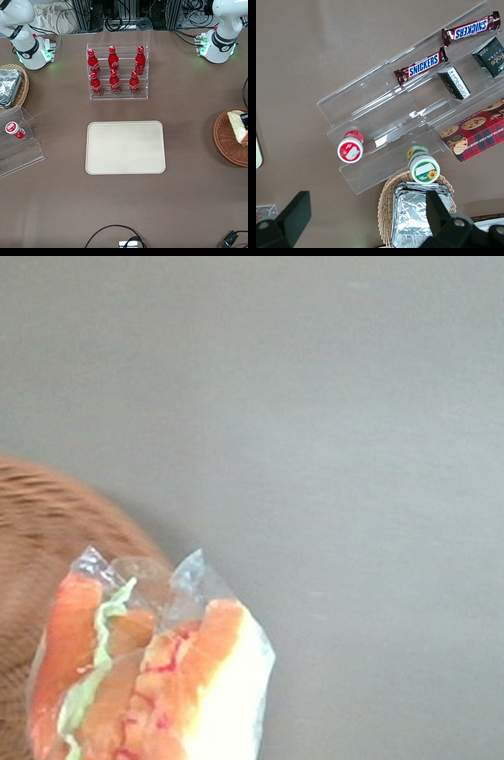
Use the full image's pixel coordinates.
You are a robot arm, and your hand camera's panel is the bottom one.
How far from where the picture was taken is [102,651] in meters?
0.157

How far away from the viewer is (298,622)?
432mm

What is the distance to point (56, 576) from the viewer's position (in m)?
0.401

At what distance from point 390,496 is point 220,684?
12.19 inches

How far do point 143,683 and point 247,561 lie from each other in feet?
0.943

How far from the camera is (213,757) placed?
0.465 ft

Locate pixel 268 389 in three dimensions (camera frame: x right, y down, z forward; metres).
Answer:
(0.009, -0.069, 0.439)

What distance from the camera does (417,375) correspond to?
0.448m

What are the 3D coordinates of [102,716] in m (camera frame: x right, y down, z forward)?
(-0.030, 0.041, 0.136)

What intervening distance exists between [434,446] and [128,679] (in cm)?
33.6

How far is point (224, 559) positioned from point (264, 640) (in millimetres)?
257

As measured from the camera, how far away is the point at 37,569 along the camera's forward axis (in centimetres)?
40.1

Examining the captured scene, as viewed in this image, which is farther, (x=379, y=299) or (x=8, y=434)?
(x=379, y=299)

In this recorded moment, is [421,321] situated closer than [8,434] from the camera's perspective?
No

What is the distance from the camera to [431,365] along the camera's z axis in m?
0.449

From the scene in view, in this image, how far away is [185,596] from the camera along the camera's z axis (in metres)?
0.179

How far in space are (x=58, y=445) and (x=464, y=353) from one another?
0.809ft

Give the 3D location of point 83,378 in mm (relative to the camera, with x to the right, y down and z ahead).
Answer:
(-100, -76, 428)

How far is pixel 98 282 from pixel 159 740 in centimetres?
35.6

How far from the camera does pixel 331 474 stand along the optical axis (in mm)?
439
